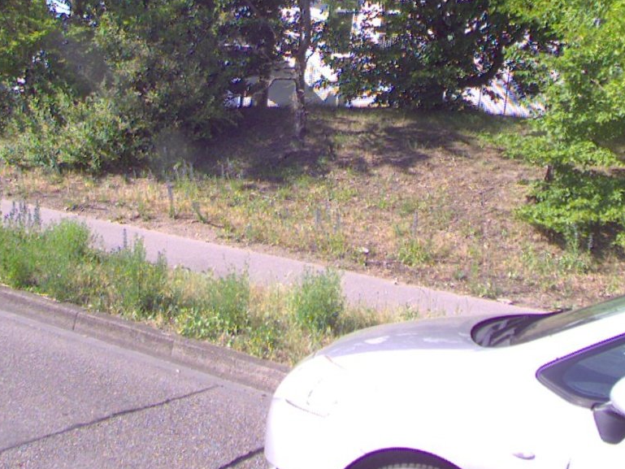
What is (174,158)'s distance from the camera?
45.9 ft

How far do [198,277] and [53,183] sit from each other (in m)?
6.68

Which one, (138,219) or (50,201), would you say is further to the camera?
(50,201)

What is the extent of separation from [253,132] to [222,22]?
6.95 feet

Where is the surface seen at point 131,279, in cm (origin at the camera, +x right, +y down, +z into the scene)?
(-166, 39, 729)

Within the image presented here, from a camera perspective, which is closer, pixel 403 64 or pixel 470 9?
pixel 470 9

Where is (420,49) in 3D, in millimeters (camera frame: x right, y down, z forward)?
(2166, -3583, 16115)

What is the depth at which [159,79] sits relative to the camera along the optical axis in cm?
1428

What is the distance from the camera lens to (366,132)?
48.3 ft

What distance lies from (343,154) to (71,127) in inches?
194

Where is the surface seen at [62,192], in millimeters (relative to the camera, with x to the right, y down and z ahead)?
(-4101, -662, 12883)

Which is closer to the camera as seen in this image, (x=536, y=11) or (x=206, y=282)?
(x=206, y=282)

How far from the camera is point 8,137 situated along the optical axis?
49.3 ft

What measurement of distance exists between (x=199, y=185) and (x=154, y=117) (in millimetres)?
1731

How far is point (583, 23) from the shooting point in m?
11.3

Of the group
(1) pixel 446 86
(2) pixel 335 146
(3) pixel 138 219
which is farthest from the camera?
(1) pixel 446 86

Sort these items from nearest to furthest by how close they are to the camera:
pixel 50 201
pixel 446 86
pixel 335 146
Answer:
pixel 50 201 < pixel 335 146 < pixel 446 86

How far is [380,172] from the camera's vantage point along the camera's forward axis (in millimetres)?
13108

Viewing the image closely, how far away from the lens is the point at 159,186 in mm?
13235

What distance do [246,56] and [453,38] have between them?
184 inches

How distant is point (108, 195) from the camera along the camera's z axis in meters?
12.9

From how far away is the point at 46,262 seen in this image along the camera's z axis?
23.6ft

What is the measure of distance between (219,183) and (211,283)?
5387mm
